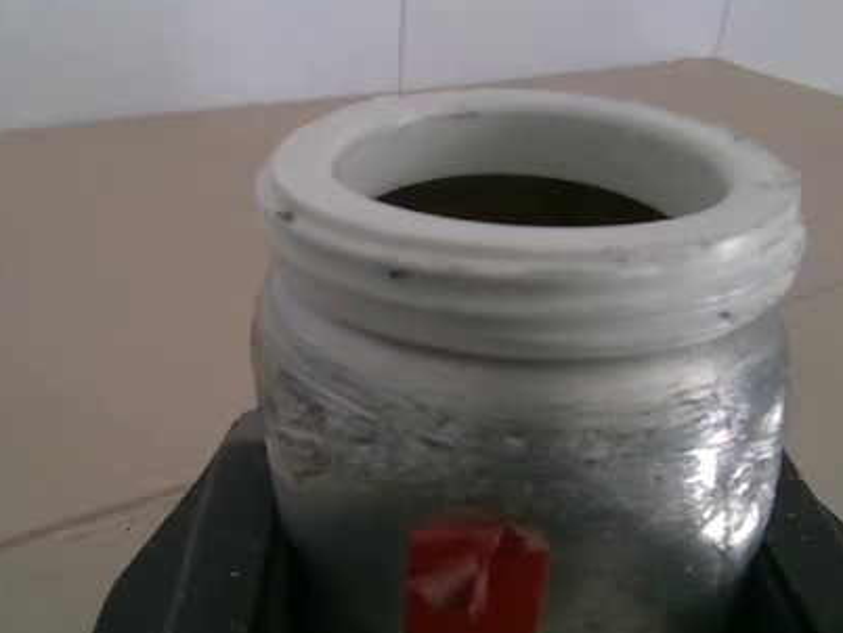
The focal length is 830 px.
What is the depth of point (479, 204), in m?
0.073
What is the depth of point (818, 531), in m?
0.067
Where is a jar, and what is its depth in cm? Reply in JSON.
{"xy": [573, 384], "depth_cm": 5.4}
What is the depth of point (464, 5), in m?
0.655
